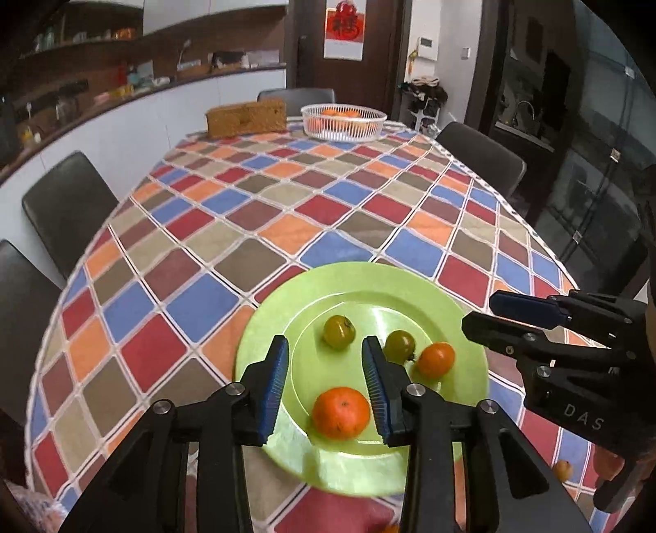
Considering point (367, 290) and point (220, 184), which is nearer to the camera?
point (367, 290)

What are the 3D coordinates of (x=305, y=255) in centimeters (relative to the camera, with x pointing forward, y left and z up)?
(30.1, 2.4, 2.8)

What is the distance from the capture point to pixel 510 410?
17.1 centimetres

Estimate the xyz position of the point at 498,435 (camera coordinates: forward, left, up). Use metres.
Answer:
(0.050, -0.050, -0.046)

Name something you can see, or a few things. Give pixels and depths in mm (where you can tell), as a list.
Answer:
- green plate [410, 287]: 252 mm
- small orange fruit [562, 470]
- white mesh basket [344, 122]
- woven box [245, 117]: 627 mm

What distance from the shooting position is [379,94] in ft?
5.903

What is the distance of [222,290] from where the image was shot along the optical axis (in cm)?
26.0

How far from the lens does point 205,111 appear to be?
132.2cm

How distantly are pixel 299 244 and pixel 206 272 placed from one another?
0.396ft

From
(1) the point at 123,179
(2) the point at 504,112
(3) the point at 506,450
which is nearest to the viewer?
(3) the point at 506,450

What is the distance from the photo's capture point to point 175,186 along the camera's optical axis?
0.435 meters

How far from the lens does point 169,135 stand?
1.366m

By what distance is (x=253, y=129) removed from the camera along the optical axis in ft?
2.164

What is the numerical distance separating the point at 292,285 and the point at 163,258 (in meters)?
0.196

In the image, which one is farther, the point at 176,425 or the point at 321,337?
the point at 321,337

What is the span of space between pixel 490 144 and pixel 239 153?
676mm

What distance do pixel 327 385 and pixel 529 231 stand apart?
49.7cm

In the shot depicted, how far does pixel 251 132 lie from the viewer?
0.663m
